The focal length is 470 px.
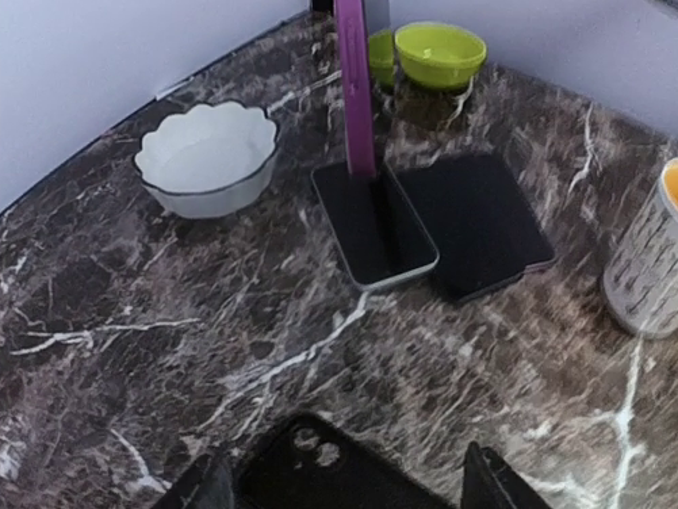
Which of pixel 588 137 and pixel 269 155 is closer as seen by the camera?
pixel 269 155

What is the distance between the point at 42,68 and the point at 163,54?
0.579 feet

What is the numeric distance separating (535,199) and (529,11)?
344 mm

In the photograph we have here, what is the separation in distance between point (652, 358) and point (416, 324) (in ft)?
0.657

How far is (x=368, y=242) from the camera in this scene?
14.73 inches

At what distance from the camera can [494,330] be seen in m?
0.334

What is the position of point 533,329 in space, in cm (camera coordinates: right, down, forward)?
(14.9, 5.9, 33.3)

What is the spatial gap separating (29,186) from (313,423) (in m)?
0.430

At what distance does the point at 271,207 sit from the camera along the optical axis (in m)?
0.413

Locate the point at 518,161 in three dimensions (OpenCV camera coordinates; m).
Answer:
(0.189, -0.096, 0.456)

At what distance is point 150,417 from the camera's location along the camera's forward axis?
291 millimetres

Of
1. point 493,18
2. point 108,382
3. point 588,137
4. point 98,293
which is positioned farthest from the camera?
point 493,18

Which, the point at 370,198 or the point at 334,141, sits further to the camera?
the point at 334,141

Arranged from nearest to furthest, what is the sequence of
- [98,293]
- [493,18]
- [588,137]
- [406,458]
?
[406,458], [98,293], [588,137], [493,18]

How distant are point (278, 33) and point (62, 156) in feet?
1.188

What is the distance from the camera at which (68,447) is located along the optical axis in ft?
0.890

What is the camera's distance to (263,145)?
0.422 meters

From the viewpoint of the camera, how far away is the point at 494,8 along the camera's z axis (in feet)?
1.967

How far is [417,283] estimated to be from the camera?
14.30 inches

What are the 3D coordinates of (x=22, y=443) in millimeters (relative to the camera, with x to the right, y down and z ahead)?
(-232, 143, 269)

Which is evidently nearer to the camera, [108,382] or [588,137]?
[108,382]

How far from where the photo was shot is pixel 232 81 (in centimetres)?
55.5

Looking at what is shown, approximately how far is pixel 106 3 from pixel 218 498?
21.41 inches
